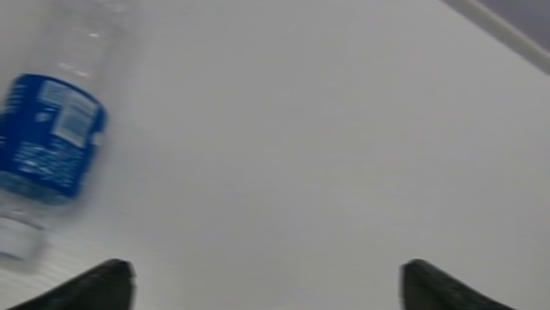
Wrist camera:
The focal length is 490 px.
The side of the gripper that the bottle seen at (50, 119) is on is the left.
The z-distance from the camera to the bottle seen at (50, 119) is 30.6 cm.
